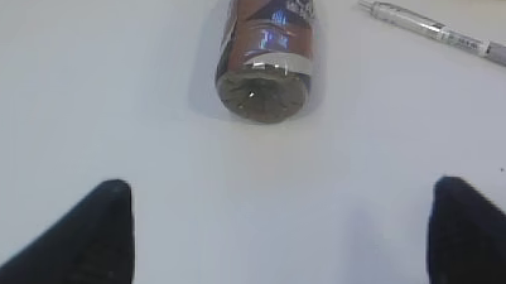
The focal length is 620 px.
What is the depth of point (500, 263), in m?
0.089
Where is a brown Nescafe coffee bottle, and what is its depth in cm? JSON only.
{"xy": [266, 53], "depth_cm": 35.2}
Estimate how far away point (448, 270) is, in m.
0.108
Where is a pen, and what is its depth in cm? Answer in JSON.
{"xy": [382, 10], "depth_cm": 44.0}
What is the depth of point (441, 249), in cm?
11.2
